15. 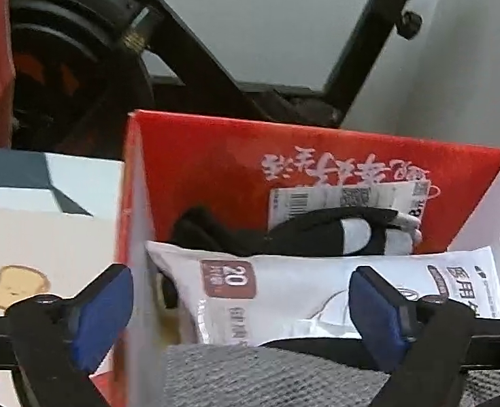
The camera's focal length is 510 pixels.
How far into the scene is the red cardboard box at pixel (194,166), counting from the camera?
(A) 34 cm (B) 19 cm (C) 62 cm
A
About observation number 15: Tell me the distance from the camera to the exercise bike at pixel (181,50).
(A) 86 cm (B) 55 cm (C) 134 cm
A
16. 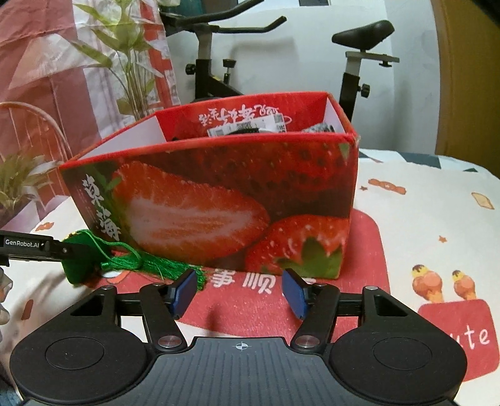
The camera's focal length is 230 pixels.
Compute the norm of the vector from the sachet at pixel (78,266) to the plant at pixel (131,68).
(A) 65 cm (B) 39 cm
A
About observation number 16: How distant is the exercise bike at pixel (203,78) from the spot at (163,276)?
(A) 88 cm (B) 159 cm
A
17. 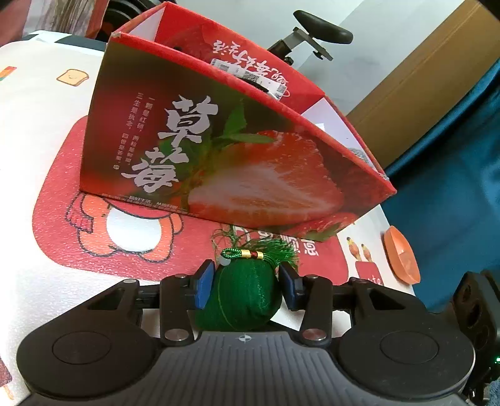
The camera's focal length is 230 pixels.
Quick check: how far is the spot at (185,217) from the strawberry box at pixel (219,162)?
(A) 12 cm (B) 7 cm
B
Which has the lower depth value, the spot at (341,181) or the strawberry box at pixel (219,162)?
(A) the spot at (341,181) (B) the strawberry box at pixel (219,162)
B
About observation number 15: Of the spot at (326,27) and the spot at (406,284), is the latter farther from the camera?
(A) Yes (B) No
B
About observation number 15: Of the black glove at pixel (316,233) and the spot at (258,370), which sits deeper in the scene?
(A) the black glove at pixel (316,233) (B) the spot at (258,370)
A
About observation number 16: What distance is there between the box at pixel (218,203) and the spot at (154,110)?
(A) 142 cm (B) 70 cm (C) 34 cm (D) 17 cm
B
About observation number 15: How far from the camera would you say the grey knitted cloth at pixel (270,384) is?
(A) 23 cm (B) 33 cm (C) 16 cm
A
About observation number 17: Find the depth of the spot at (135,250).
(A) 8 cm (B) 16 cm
B
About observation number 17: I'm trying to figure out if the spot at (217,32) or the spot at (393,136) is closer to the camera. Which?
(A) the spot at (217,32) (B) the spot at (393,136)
A
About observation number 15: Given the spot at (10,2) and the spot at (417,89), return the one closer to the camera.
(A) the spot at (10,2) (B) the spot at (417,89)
A
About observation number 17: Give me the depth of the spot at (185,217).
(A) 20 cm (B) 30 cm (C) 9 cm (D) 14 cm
A
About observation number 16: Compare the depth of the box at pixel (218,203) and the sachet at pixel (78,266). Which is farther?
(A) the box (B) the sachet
B
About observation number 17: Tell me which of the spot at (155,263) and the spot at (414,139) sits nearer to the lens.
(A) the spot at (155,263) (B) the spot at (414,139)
A
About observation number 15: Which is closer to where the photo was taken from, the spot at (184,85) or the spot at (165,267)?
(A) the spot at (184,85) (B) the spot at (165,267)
B
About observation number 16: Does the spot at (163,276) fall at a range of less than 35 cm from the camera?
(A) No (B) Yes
B
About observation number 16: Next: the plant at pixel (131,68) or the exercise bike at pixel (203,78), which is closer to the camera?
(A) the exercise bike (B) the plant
B
